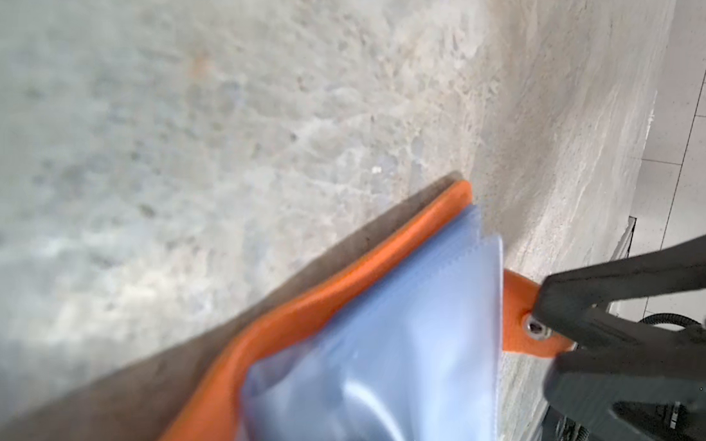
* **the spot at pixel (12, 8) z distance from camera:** 1.6 inches
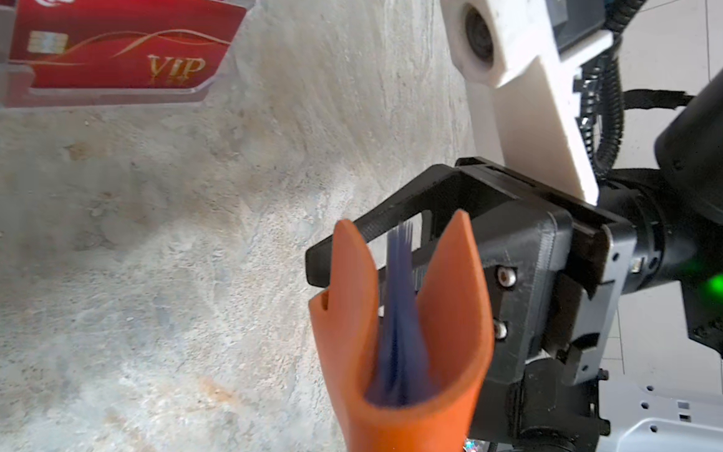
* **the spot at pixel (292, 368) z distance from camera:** 10.6 inches
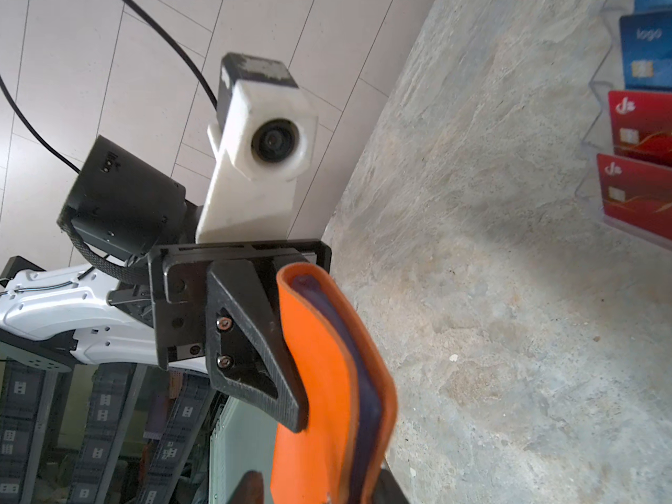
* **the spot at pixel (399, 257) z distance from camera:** 18.3 inches
